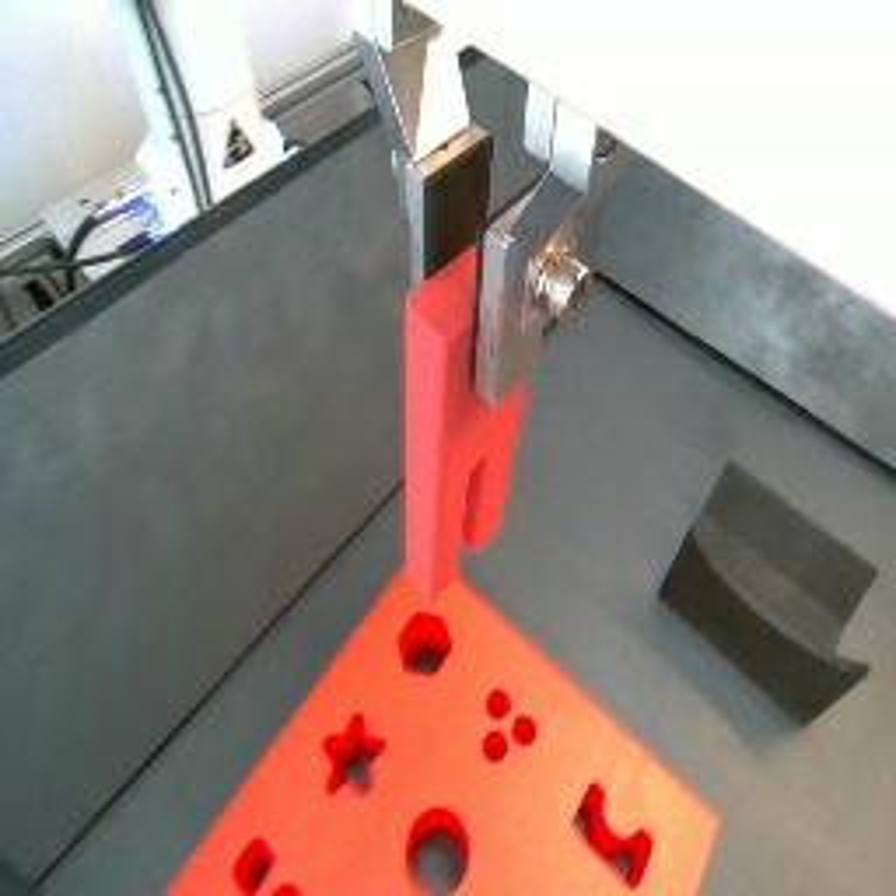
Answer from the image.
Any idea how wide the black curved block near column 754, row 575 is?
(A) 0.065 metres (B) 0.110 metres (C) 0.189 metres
B
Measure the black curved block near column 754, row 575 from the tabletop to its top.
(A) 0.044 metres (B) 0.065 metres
B
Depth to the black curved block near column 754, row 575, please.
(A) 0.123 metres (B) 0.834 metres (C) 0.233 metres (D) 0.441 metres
D
